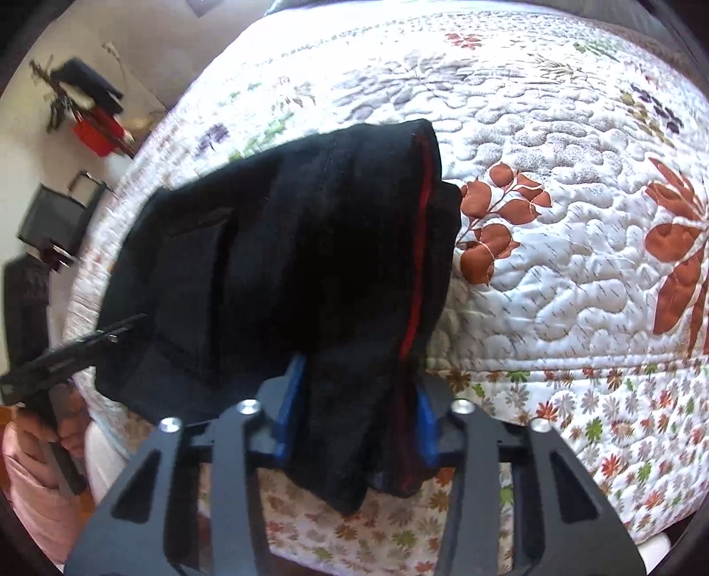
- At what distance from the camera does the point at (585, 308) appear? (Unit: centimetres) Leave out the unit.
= 10.7
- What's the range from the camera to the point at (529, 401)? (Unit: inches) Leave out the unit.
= 4.3
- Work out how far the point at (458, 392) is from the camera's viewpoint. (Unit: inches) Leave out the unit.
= 4.9
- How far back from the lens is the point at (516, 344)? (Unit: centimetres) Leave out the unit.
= 11.9
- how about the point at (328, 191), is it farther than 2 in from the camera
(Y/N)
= Y
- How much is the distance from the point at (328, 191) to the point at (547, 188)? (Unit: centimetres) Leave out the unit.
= 13.1
